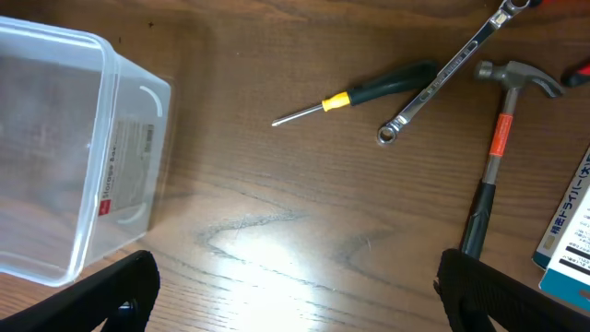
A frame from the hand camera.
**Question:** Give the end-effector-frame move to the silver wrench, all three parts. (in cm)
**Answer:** 12.8 centimeters right, 3.9 centimeters up, 19.4 centimeters forward

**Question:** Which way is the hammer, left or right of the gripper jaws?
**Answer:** Right

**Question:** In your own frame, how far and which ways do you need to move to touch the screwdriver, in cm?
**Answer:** 6.5 centimeters right, 2.1 centimeters up, 18.8 centimeters forward

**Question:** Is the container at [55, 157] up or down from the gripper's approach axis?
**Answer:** Down

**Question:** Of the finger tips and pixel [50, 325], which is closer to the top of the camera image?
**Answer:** The finger tips

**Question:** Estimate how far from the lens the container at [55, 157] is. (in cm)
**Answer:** 32.7 centimeters

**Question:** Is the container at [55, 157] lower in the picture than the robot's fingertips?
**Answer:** No

